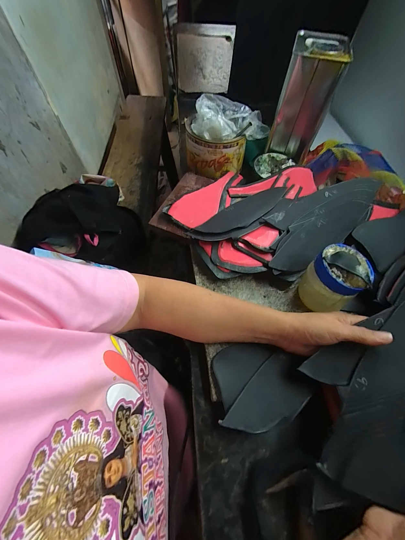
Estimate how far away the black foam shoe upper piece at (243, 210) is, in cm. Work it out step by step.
Endpoints: (192, 236), (286, 189)
Physical span ≈ 20.4 cm
Apparent span = √((286 − 192)² + (236 − 189)²) = 105 px
Focal length ≈ 210 px
Depth = focal length × physical span ÷ apparent span = 210 × 20.4 ÷ 105 = 40.8 cm
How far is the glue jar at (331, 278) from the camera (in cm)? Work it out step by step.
Endpoints: (303, 305), (363, 255)
Physical span ≈ 11.9 cm
Apparent span = √((363 − 303)² + (305 − 255)²) = 78 px
Depth = focal length × physical span ÷ apparent span = 210 × 11.9 ÷ 78 = 32.0 cm
